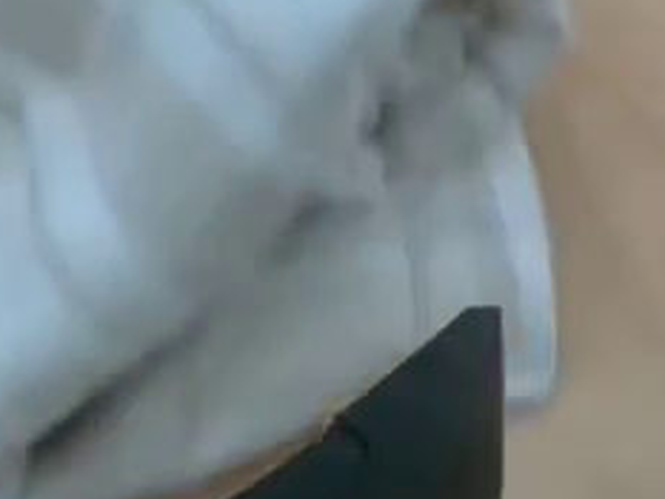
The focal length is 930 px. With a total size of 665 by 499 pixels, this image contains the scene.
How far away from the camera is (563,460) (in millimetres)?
160

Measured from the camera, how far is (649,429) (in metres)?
0.159

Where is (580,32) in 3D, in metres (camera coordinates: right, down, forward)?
(0.056, -0.049, 0.203)

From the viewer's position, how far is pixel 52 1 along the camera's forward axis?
154mm

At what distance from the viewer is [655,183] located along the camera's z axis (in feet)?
0.595

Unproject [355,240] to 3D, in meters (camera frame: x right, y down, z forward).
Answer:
(0.005, -0.002, 0.170)

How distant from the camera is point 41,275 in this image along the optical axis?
0.156m

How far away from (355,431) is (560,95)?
13.8cm

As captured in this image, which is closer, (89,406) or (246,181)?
(246,181)

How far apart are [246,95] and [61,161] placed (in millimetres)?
38

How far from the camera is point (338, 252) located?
0.169 meters

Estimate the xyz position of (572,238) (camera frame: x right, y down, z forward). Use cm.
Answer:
(4.7, -0.2, 17.9)

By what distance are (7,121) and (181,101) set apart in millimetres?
45

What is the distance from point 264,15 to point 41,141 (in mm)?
48

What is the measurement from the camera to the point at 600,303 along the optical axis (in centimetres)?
17.2

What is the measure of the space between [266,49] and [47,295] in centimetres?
5.3

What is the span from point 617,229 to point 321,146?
0.073m

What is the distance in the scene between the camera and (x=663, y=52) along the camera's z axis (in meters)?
0.197

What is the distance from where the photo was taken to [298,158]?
0.439 feet
